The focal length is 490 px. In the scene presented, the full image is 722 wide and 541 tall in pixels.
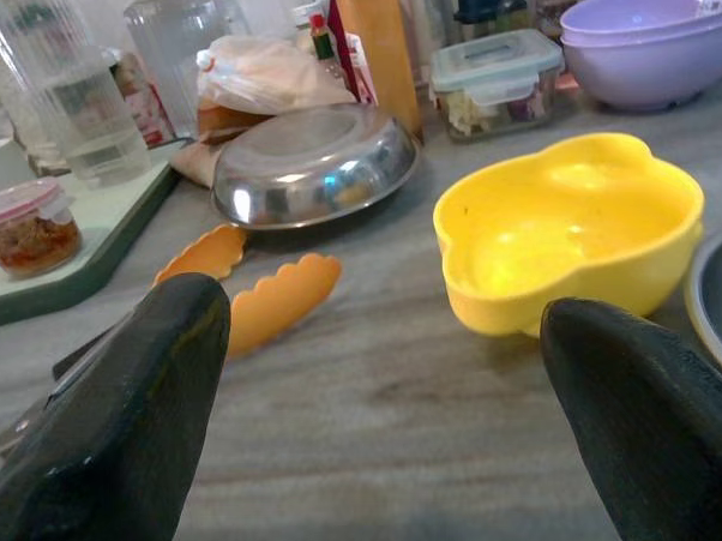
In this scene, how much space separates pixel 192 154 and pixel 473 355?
0.42m

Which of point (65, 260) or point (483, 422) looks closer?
point (483, 422)

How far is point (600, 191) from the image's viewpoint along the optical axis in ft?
0.82

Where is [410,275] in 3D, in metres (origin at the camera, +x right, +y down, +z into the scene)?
(0.030, 0.003, 0.294)

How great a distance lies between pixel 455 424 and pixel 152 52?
0.70 metres

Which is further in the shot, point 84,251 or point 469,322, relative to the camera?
point 84,251

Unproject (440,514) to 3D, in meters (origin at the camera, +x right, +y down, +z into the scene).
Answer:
(0.028, 0.085, 0.170)

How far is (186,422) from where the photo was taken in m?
0.08

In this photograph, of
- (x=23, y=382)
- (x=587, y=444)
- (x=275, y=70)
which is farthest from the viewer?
(x=275, y=70)

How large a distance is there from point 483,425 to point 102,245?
14.45 inches

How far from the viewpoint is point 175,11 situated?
0.67 metres

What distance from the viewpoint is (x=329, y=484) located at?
0.19 m

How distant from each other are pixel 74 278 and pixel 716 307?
410mm

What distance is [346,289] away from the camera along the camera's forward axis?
300 mm

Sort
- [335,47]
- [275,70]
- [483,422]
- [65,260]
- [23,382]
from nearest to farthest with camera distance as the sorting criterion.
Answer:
[483,422], [23,382], [65,260], [275,70], [335,47]

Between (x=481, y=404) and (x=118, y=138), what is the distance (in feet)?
1.76

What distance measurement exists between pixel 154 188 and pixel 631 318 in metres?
0.53

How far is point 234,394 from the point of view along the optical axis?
246mm

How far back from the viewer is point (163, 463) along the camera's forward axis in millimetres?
68

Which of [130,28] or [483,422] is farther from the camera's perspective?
[130,28]

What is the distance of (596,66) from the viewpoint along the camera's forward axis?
0.39m

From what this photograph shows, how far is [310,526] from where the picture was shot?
17.8 cm

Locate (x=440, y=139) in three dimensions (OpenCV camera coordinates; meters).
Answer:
(0.078, -0.127, 0.479)
